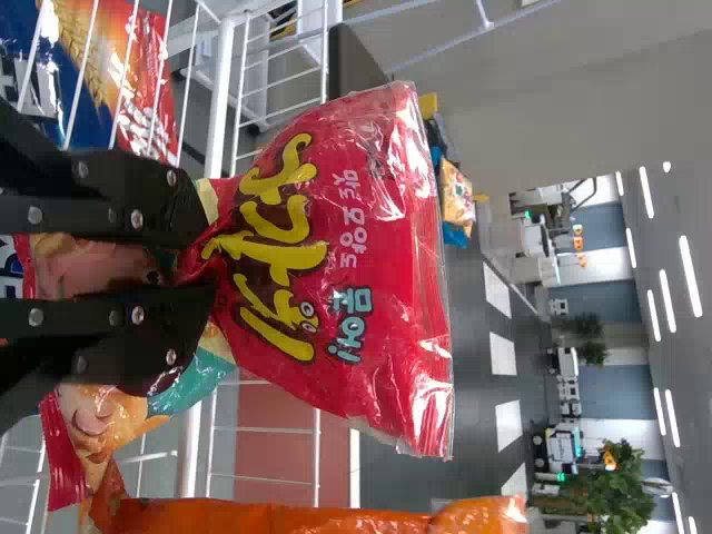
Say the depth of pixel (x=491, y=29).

1.31 m

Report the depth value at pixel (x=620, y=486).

6.10 m

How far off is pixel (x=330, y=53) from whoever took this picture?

1.03 m

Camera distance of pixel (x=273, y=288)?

0.16 m

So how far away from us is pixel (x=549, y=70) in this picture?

1.34 m

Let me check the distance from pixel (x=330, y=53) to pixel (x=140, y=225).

1.01 m

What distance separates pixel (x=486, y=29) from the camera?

1.29 m

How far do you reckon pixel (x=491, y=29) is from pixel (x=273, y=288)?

1.42 m

